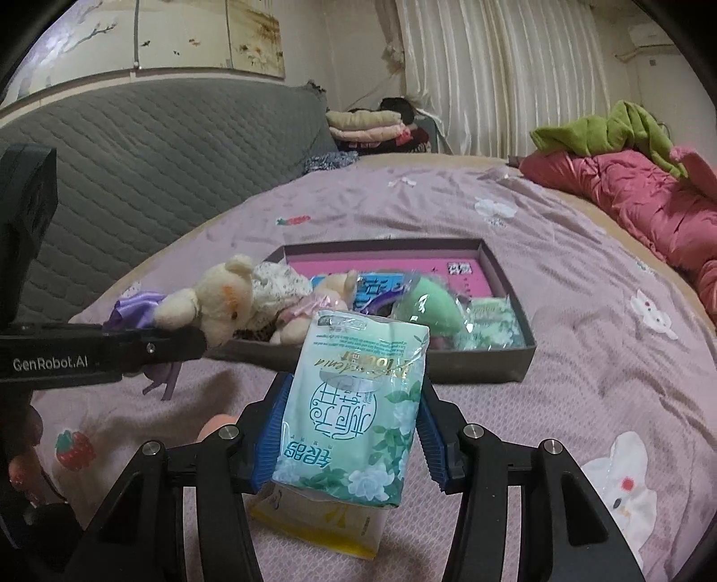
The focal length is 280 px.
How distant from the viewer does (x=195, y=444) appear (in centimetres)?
7.1

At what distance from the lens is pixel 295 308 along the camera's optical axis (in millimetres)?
223

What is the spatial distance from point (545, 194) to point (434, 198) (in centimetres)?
31.7

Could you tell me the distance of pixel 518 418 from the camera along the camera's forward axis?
0.15 metres

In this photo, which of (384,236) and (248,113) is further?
(248,113)

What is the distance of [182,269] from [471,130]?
8.948 ft

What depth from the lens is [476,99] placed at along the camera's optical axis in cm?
185.4

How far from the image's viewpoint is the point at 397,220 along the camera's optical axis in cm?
46.7

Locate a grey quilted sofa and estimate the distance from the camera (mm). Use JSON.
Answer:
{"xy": [148, 147], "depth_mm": 511}

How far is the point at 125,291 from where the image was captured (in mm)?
373

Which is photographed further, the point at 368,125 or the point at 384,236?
the point at 368,125

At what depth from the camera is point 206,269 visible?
16.62 inches

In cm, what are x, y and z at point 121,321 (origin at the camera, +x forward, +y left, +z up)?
(10.4, 11.8, -0.8)

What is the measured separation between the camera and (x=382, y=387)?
0.10m

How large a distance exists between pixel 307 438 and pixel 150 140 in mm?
867

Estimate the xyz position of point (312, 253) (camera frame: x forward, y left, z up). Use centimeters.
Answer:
(41.2, 6.3, 8.2)

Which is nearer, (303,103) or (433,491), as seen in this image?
(433,491)

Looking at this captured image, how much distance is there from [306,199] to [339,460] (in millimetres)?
696
